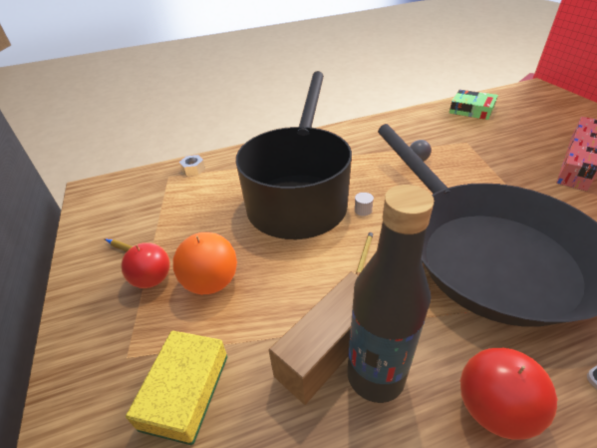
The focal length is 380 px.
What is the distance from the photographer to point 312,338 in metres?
0.363

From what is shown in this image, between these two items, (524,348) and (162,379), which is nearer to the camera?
(162,379)

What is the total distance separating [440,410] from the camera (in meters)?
0.363

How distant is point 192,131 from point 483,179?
7.604 feet

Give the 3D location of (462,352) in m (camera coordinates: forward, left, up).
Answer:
(0.407, -0.177, -0.139)

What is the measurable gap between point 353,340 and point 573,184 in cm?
50.5

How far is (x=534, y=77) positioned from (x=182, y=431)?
3.548 ft

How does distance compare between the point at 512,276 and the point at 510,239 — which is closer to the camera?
the point at 512,276

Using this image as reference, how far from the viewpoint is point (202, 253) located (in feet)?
1.440

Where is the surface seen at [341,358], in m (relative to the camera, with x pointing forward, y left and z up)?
(0.392, -0.045, -0.141)

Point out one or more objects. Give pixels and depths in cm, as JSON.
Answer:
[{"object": "pan", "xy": [511, 249], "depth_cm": 51.1}, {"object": "box", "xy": [583, 154], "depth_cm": 61.2}, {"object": "sponge", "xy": [178, 387], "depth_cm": 35.4}, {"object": "nut", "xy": [192, 166], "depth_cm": 67.9}]

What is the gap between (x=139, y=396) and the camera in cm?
34.9

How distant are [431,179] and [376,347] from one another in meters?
0.337

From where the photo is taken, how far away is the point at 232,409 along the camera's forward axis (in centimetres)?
37.1

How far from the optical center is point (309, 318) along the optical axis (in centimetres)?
38.0

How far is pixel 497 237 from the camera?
1.736 ft

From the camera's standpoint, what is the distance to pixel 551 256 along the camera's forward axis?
498 mm

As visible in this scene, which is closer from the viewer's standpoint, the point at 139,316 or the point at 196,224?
the point at 139,316
